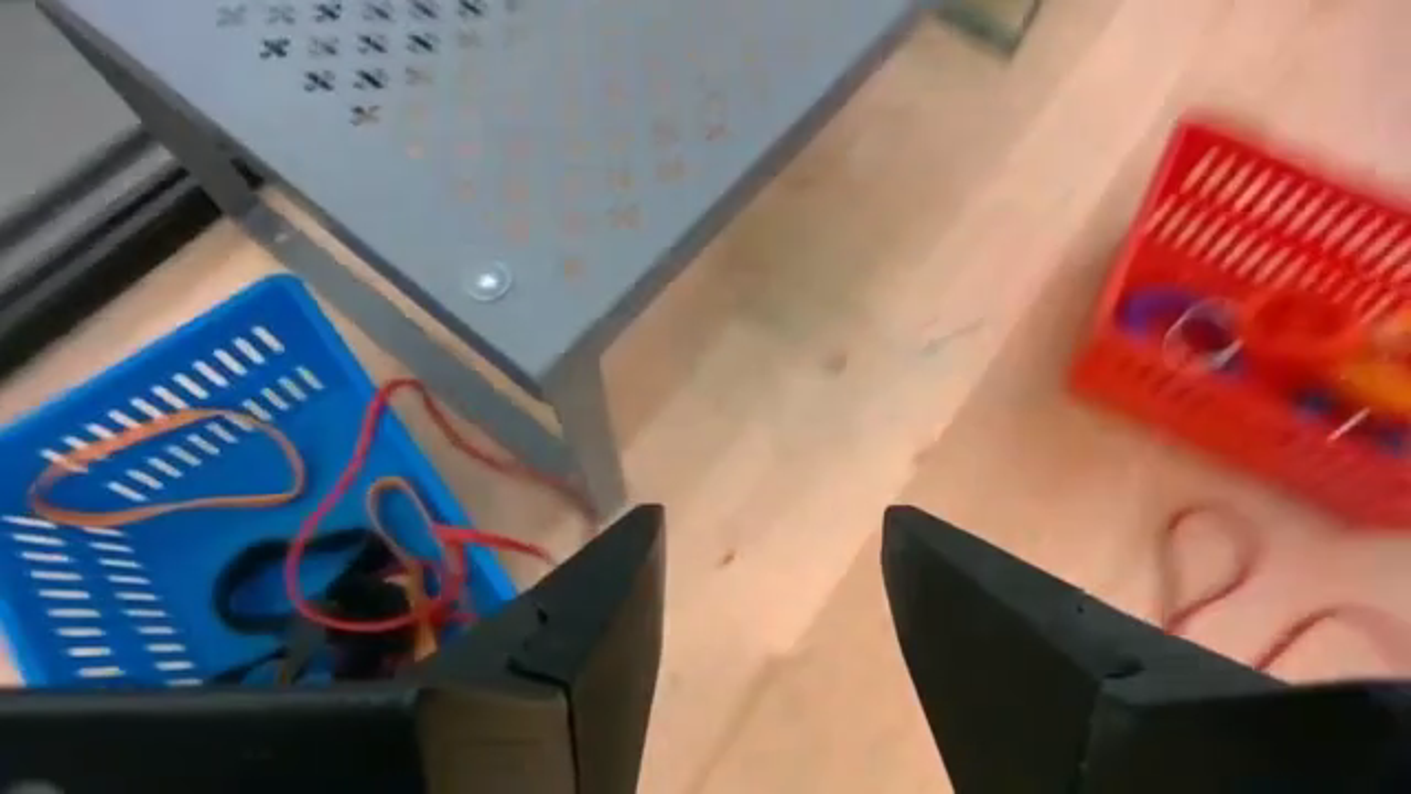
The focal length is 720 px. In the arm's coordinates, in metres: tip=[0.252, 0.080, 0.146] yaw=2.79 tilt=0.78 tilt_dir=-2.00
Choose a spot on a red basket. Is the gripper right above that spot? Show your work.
Red basket: pixel (1251, 228)
Where the gripper would land: (706, 641)
Offset right in the image ≈ 0.220 m
Offset up in the image ≈ 0.158 m
Image right, in the arm's axes = (cos(yaw), sin(yaw)) = (cos(2.79), sin(2.79)) = (-0.939, 0.344)
Image up, in the arm's axes = (-sin(yaw), cos(yaw)) = (-0.344, -0.939)
Move = offset right * image right + offset up * image up = 0.220 * (-0.939, 0.344) + 0.158 * (-0.344, -0.939) = (-0.261, -0.073) m
New position = tip + move = (0.252, 0.080) + (-0.261, -0.073) = (-0.009, 0.007) m
Length of the move = sqrt((-0.261)^2 + (-0.073)^2) = 0.271 m
Lined up (within 0.02 m)? 0.271 >= 0.02, so no
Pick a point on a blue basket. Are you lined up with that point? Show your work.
Blue basket: pixel (104, 587)
Where the gripper would land: (706, 641)
Offset right in the image ≈ -0.194 m
Offset up in the image ≈ 0.012 m
Image right, in the arm's axes = (cos(yaw), sin(yaw)) = (cos(2.79), sin(2.79)) = (-0.939, 0.344)
Image up, in the arm's axes = (-sin(yaw), cos(yaw)) = (-0.344, -0.939)
Move = offset right * image right + offset up * image up = -0.194 * (-0.939, 0.344) + 0.012 * (-0.344, -0.939) = (0.178, -0.078) m
New position = tip + move = (0.252, 0.080) + (0.178, -0.078) = (0.430, 0.002) m
Length of the move = sqrt(0.178^2 + (-0.078)^2) = 0.194 m
Lined up (within 0.02 m)? 0.194 >= 0.02, so no
